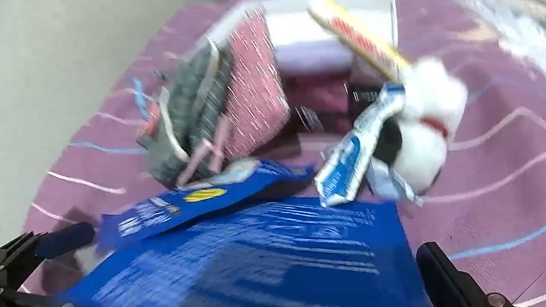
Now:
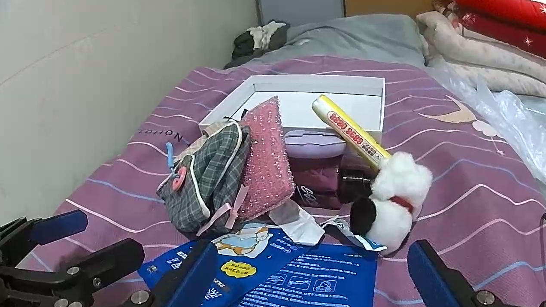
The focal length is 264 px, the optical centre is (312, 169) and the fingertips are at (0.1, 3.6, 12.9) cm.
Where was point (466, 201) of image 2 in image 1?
[507, 128]
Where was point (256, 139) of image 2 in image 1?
[238, 59]
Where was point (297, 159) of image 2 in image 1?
[294, 78]
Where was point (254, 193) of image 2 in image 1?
[240, 124]
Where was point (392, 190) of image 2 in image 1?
[421, 108]
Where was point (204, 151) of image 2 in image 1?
[175, 80]
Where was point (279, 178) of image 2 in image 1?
[269, 102]
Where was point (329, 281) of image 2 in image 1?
[335, 227]
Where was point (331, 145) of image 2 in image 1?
[335, 59]
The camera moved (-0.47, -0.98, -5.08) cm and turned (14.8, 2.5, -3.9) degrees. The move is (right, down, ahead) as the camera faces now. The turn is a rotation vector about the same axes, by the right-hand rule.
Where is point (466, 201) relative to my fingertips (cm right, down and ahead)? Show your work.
Same point in image 1: (507, 128)
Lens distortion: too large to triangulate
Depth by eye ≈ 21.6 cm
Right of the camera ≈ 14.5 cm
Down from the camera ≈ 2.9 cm
Offset = (right, down, depth) - fingertips = (14.5, 2.9, 21.6) - (0.1, 3.6, 12.9) = (14.4, -0.7, 8.7) cm
Between the fingers? no
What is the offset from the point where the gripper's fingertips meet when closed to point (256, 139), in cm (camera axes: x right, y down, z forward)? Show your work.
Same point in image 1: (238, 59)
Lens distortion: too large to triangulate
Depth by eye ≈ 22.7 cm
Right of the camera = (x - centre x) * depth / focal length = (256 - 312) * 22.7 / 264 = -4.8 cm
Down from the camera = (y - centre y) * depth / focal length = (139 - 169) * 22.7 / 264 = -2.6 cm
Offset = (right, down, depth) - fingertips = (-4.8, -2.6, 22.7) - (0.1, 3.6, 12.9) = (-4.9, -6.2, 9.8) cm
Between the fingers? no
